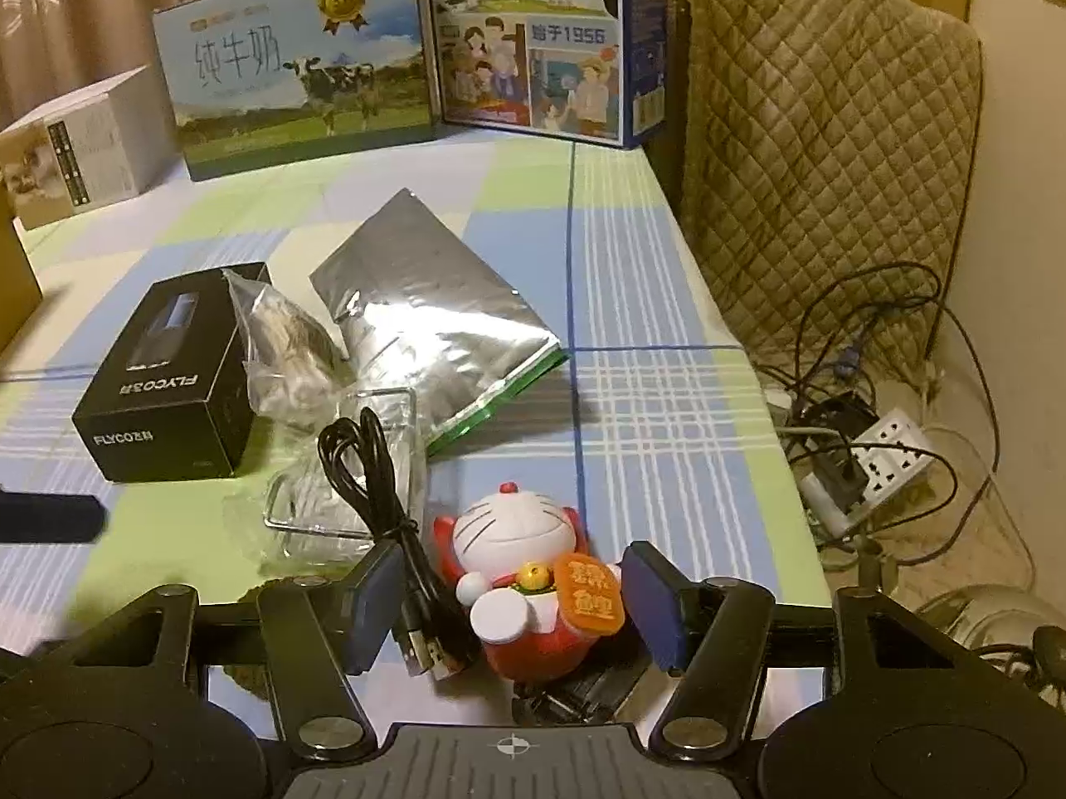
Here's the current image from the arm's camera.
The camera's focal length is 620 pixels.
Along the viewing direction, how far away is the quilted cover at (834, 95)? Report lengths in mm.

It's about 563 millimeters away.

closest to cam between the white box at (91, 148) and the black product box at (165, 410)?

The black product box is the nearer one.

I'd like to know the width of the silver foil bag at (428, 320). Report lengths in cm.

That'd be about 8.4 centimeters.

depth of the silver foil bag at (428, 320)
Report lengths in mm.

Looks like 279 millimeters.

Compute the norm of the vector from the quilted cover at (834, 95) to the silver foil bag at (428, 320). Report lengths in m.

About 0.578 meters.

